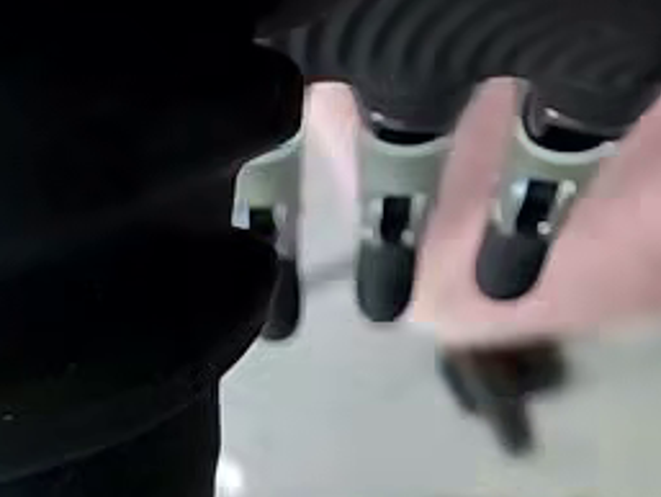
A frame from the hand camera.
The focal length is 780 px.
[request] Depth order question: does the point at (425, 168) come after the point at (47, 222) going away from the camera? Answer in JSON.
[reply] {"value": true}
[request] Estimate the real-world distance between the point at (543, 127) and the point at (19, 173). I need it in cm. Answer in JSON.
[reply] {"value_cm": 10.6}
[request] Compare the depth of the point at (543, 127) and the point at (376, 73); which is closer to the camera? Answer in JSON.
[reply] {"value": "point at (376, 73)"}
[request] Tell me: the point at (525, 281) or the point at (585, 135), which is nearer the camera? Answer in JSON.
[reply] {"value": "point at (585, 135)"}
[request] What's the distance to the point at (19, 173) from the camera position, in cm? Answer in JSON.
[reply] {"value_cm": 5.0}
